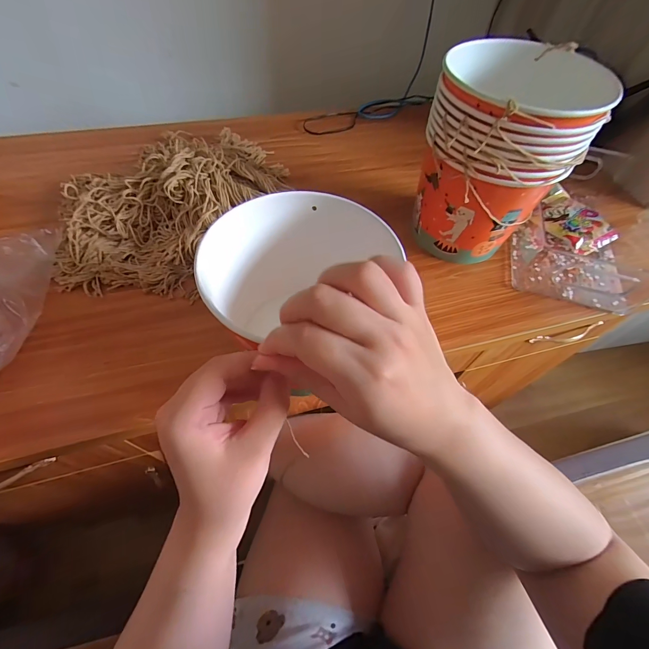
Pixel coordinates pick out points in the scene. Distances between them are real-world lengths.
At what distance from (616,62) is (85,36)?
1.007 metres

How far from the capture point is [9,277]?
0.349 m

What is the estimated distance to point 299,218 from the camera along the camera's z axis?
0.324m

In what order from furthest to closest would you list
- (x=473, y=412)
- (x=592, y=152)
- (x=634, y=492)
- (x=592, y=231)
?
(x=634, y=492)
(x=592, y=152)
(x=592, y=231)
(x=473, y=412)

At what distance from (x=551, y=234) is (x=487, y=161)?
235 millimetres

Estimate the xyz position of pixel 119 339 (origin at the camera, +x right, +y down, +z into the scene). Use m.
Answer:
(-0.231, 0.017, 0.372)

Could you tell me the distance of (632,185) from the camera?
536mm

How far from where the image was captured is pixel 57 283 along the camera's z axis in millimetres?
392

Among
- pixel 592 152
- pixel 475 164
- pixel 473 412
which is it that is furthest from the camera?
pixel 592 152

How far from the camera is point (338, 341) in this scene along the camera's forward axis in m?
0.167

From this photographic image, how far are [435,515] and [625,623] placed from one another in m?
0.171

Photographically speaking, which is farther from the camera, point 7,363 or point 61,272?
point 61,272

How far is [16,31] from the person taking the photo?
648 millimetres

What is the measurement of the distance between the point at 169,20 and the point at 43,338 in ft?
2.488

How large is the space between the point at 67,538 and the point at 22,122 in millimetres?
999

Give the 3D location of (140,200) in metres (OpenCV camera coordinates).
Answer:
(-0.230, -0.154, 0.411)

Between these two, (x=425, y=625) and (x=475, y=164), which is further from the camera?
(x=425, y=625)

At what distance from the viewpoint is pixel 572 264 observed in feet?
1.472

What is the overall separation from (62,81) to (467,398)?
1019 mm

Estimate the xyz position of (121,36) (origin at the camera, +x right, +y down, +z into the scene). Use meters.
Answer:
(-0.438, -0.621, 0.711)

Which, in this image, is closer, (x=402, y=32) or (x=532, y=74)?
(x=532, y=74)

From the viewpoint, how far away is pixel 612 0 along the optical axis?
0.537 m

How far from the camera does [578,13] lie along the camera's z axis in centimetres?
58.9
